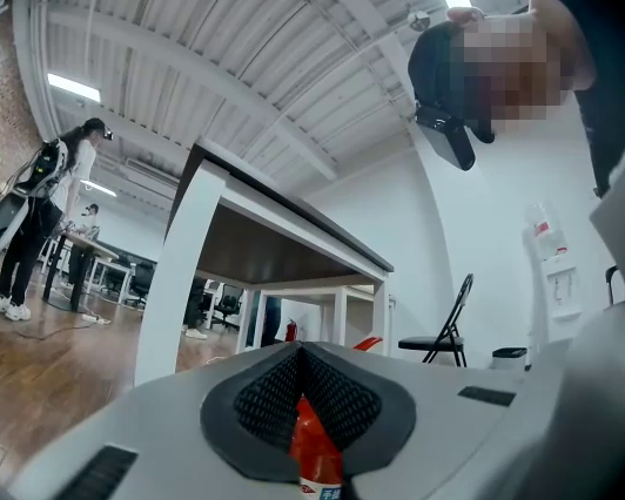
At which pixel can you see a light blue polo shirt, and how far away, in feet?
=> I can't see the light blue polo shirt here.
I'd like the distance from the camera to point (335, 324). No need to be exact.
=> 3ft
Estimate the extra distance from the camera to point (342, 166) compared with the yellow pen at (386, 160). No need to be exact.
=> I can't find the yellow pen in this picture.
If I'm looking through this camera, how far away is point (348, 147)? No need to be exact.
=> 9ft
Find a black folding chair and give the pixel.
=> (447, 330)
